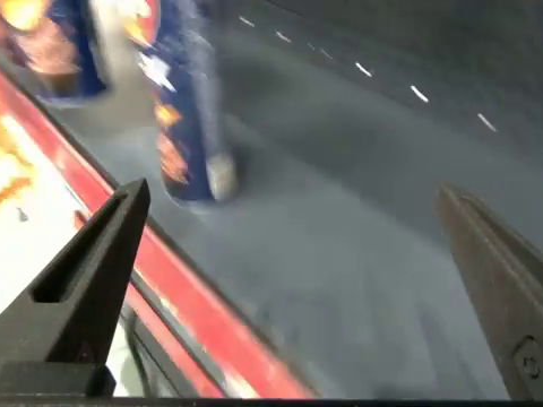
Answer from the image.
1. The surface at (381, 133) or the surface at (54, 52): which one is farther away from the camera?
surface at (381, 133)
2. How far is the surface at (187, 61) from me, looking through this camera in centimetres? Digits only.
23.5
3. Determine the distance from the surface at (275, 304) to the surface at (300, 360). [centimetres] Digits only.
4.1
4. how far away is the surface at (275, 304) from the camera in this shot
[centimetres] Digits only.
25.9
